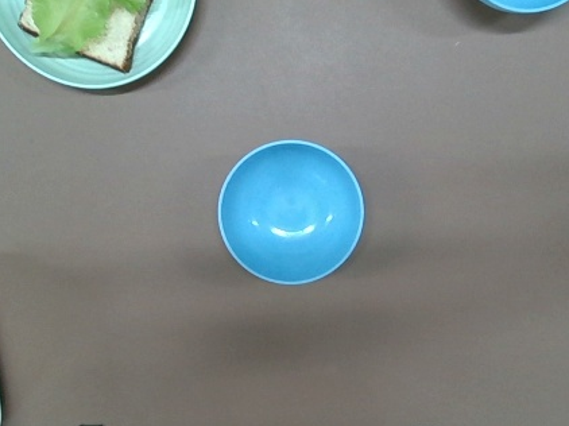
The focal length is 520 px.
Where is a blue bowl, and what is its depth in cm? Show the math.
Pixel: (289, 198)
Edge pixels: (219, 212), (363, 212)
Apparent size = 363 - 219 = 144 px
Physical size ≈ 13.5 cm
Distance = focal length · physical size / apparent size = 520 · 13.5 / 144 = 48.8 cm
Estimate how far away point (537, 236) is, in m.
0.543
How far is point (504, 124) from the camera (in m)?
0.522
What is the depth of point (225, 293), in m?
0.552
